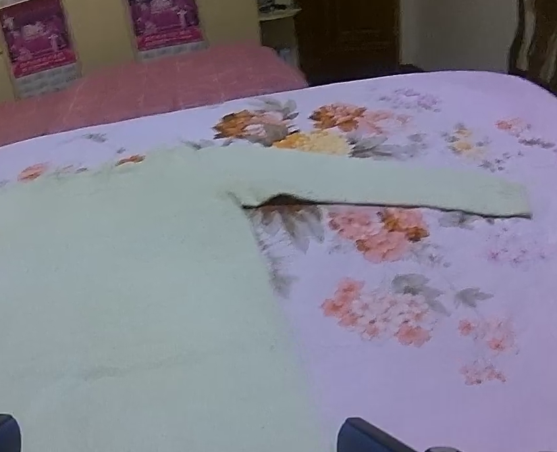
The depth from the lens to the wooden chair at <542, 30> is 2.016 m.
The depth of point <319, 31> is 3.172 m.
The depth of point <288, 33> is 3.057 m.
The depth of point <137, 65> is 2.187 m.
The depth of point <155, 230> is 0.542 m.
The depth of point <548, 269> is 0.466 m.
